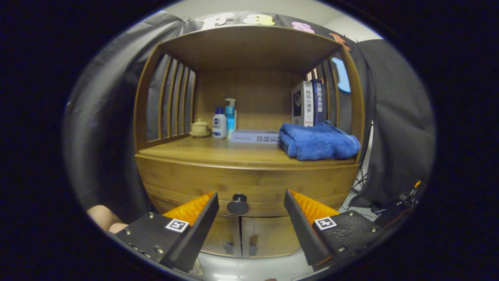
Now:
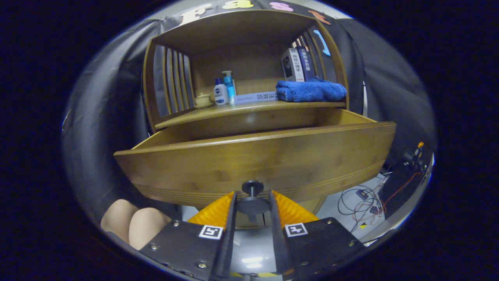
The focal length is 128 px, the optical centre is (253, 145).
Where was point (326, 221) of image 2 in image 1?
on the gripper
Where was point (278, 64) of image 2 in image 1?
[287, 98]
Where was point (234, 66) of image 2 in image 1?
[240, 93]
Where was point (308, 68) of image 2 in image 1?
[320, 109]
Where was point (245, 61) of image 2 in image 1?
[253, 89]
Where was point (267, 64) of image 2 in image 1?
[276, 96]
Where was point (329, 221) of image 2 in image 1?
on the gripper
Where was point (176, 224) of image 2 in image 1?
on the gripper
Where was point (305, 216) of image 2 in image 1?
on the gripper
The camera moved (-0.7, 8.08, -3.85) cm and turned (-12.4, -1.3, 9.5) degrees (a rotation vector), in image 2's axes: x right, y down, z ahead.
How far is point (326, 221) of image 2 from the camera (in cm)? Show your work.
Same point in image 1: it moves with the camera, so can't triangulate
Depth by eye: about 6.1 cm
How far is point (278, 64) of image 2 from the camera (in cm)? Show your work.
Same point in image 1: (287, 98)
Lens distortion: too large to triangulate
Depth by eye: about 49.6 cm
